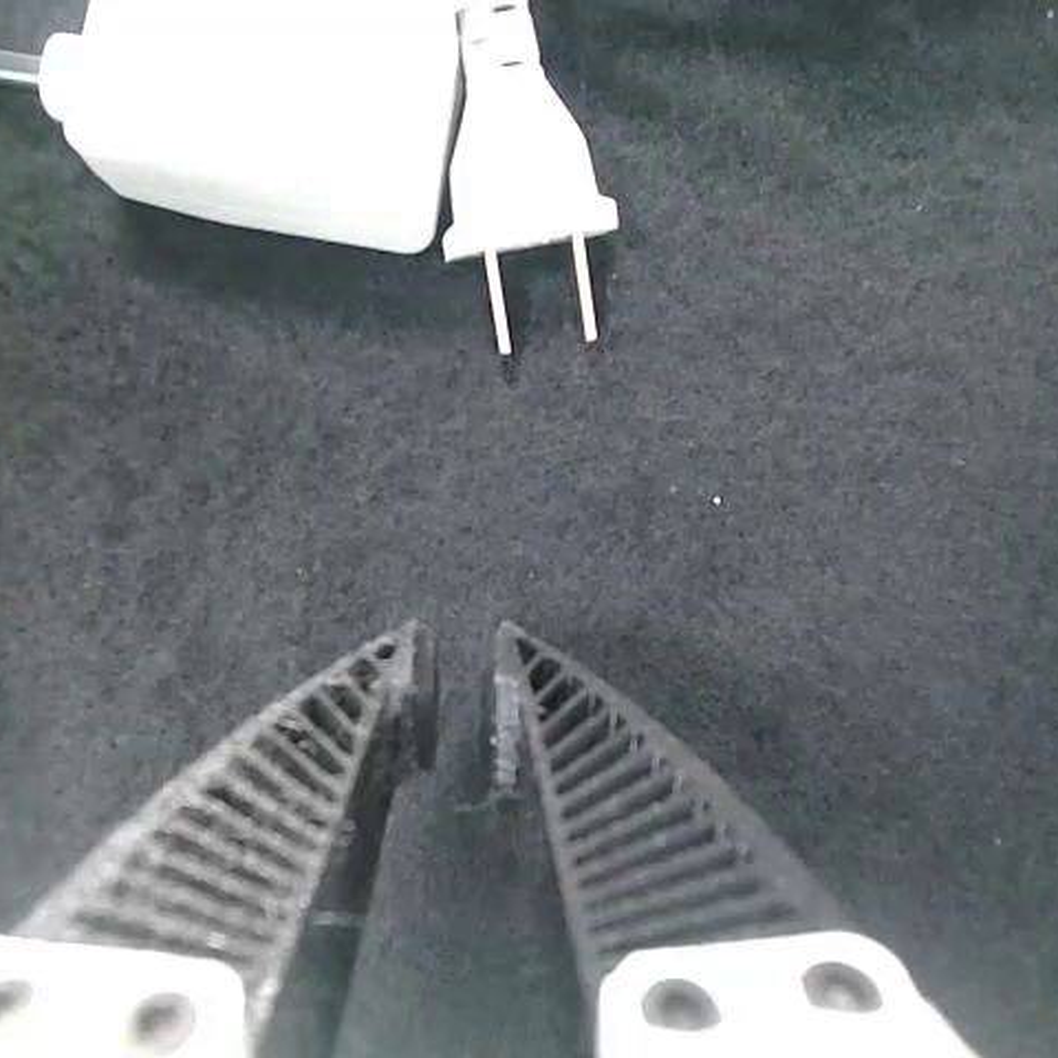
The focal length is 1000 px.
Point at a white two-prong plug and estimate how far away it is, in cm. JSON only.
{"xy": [523, 192], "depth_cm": 13.6}
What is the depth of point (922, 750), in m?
0.140
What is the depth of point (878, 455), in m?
0.146
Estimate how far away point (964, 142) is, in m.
0.153
